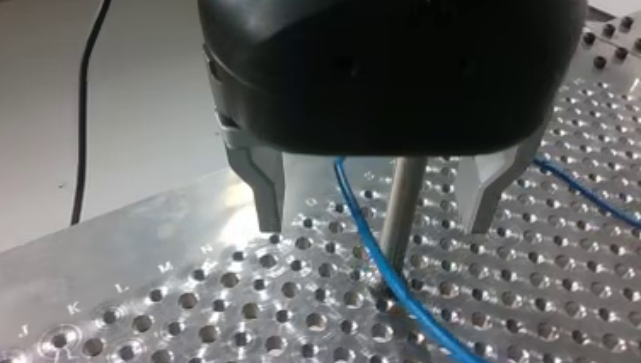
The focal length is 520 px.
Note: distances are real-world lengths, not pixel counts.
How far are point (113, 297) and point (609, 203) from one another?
0.258 meters

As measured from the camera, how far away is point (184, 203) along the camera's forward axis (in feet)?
0.893

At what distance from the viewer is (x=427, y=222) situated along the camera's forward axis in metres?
0.269

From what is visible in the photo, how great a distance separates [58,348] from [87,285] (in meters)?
0.031

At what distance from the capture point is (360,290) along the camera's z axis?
23.4 cm

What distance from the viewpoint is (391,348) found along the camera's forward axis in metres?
0.213

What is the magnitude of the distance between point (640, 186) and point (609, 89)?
0.349 ft

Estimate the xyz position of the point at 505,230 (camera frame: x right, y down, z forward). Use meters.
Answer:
(0.096, 0.026, 0.266)

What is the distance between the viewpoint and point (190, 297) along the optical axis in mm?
229

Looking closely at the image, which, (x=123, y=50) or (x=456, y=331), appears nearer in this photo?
(x=456, y=331)

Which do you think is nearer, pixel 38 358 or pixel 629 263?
pixel 38 358

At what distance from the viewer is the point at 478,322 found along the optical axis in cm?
22.6

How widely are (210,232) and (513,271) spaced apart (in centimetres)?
14.8

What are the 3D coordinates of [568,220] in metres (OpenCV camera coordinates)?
(0.132, 0.021, 0.271)

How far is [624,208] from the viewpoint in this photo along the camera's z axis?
0.919 feet

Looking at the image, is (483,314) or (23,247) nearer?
(483,314)

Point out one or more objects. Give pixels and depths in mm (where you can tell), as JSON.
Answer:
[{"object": "perforated table", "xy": [181, 305], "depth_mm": 226}, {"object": "blue cable", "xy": [377, 258]}, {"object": "upright post", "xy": [399, 220], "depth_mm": 206}]

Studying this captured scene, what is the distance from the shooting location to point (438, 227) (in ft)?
0.866
